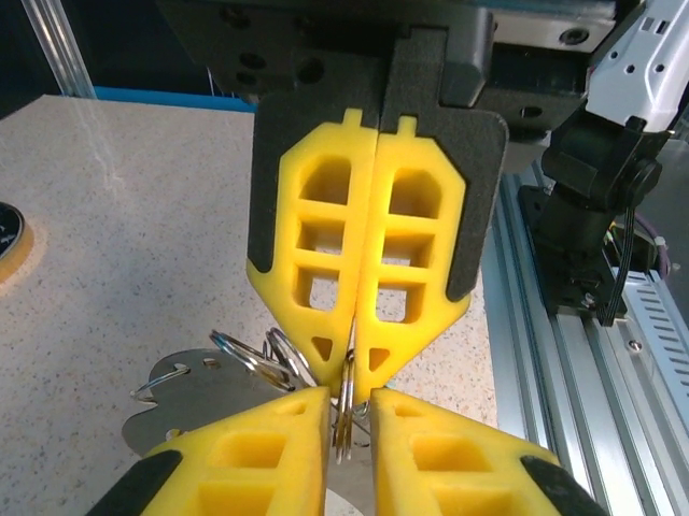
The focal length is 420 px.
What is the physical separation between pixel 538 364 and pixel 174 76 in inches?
28.39

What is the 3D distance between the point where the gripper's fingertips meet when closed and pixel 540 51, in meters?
0.10

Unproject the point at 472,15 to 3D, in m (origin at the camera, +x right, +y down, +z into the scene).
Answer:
(0.025, -0.047, 0.081)

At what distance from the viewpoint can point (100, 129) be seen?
62.1 cm

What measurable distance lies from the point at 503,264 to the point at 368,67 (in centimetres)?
37.7

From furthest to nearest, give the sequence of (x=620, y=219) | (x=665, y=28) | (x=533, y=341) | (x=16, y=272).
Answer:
(x=620, y=219) → (x=16, y=272) → (x=533, y=341) → (x=665, y=28)

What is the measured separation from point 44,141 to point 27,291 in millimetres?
315

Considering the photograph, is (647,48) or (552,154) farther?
(552,154)

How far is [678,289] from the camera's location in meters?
0.40

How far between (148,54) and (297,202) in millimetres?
774

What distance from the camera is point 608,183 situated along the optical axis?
33.7 centimetres

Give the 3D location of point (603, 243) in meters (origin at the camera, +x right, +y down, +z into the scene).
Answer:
(0.272, -0.015, 0.436)

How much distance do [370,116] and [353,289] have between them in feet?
0.12

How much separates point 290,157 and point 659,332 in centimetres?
40.6

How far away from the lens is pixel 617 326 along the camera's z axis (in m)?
0.37

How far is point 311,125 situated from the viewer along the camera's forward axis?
0.286 ft

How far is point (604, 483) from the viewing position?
0.27 m

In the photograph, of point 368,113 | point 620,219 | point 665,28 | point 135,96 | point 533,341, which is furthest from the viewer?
point 135,96

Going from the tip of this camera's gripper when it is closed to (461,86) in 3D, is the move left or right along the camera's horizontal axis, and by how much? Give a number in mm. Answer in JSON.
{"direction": "right", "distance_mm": 22}

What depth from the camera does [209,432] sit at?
0.07 meters

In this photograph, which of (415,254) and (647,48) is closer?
(415,254)

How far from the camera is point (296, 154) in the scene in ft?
0.29

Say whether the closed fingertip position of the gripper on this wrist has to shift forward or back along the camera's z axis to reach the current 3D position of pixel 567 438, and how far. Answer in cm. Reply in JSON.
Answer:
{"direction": "forward", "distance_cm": 20.2}

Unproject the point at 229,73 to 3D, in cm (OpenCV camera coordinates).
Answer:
(-3.0, -4.8, 10.8)

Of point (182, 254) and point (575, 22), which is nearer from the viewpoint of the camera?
point (575, 22)

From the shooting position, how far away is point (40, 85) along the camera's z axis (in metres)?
0.69

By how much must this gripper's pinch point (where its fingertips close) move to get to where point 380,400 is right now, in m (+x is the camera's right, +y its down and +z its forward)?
(0.006, -0.006, -0.011)
